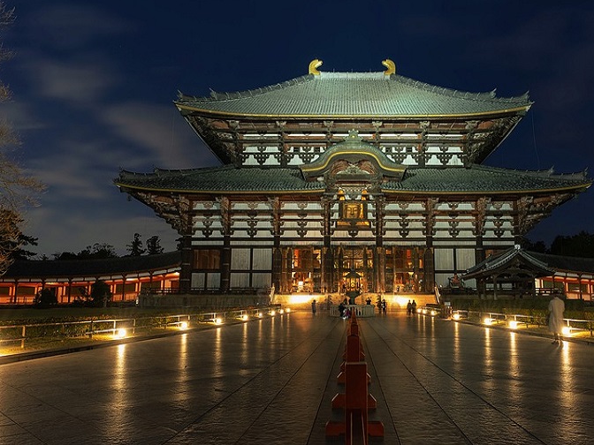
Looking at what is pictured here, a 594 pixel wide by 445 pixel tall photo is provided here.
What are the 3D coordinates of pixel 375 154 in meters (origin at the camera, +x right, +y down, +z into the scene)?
(5.41, -4.63, 34.95)

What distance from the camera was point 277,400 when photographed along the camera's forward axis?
24.0 ft

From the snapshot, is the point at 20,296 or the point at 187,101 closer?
the point at 187,101

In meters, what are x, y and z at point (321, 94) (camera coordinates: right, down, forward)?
(2.18, -10.87, 43.69)

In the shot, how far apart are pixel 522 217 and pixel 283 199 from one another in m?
17.2

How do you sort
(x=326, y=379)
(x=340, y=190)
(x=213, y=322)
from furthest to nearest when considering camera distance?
1. (x=340, y=190)
2. (x=213, y=322)
3. (x=326, y=379)

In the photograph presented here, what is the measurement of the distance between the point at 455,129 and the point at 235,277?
20.1 metres

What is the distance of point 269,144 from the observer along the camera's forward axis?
41.4m

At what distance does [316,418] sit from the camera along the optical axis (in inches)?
244

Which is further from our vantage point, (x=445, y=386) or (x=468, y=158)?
(x=468, y=158)

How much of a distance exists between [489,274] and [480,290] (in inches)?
62.7

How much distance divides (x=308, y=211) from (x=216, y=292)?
8536 millimetres

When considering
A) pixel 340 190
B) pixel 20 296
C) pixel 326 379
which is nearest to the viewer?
pixel 326 379

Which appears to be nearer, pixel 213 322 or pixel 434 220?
pixel 213 322

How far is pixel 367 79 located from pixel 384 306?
75.4 feet

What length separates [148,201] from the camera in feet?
124

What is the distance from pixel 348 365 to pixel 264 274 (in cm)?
3428

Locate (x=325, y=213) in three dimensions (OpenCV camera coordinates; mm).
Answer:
(2159, -692, 36916)

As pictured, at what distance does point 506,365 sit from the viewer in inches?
409

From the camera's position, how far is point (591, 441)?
16.1ft

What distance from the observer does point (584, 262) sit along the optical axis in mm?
37520

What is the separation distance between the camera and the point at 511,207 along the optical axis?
118 ft

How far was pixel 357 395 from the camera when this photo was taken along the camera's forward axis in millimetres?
3098
